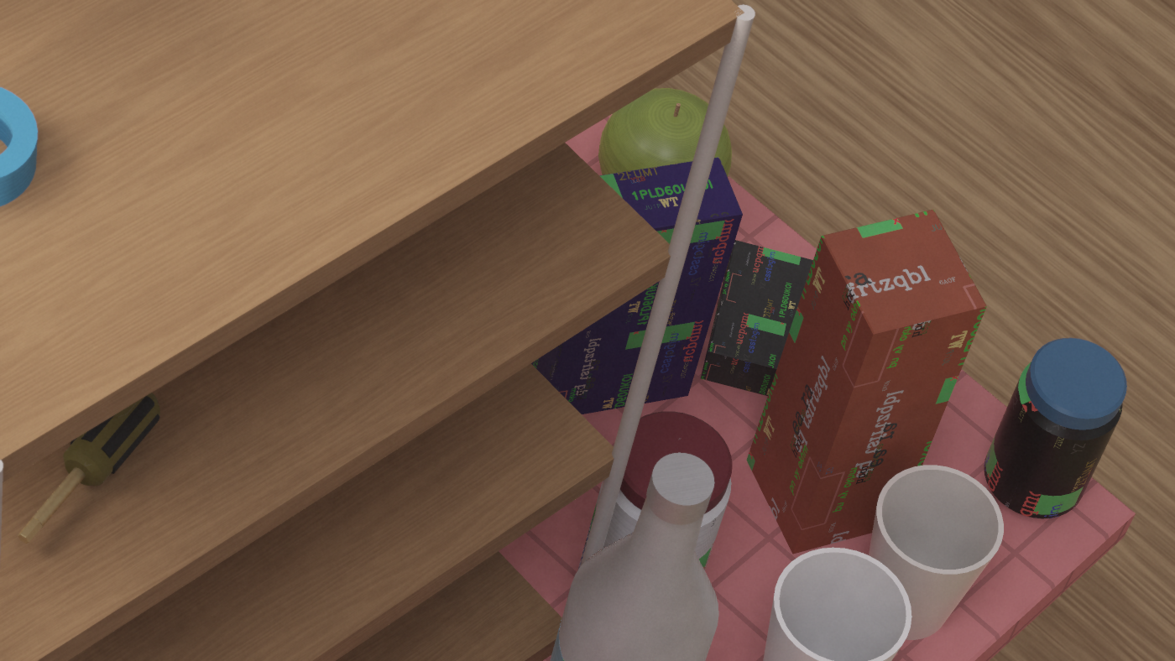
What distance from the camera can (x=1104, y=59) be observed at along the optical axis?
10.704 feet

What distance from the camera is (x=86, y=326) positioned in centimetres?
137.7

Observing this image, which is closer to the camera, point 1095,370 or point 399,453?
point 399,453

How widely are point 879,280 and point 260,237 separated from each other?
1.735ft

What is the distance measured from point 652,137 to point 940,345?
0.941ft

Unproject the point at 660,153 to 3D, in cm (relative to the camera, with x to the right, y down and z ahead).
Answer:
(4.4, -10.5, 208.5)

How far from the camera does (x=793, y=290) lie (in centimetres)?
208.7

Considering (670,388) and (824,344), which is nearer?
(824,344)

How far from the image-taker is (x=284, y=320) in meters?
1.61

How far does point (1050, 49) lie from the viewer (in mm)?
3260

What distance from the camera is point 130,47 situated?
146.3 cm

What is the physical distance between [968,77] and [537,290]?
1.64 meters

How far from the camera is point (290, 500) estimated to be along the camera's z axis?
155.1 cm

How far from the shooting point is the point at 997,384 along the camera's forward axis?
9.908 ft

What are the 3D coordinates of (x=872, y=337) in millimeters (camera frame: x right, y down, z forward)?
(150, 4, 1841)

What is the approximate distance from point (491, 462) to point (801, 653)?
20.1 cm

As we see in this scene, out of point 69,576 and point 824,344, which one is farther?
point 824,344
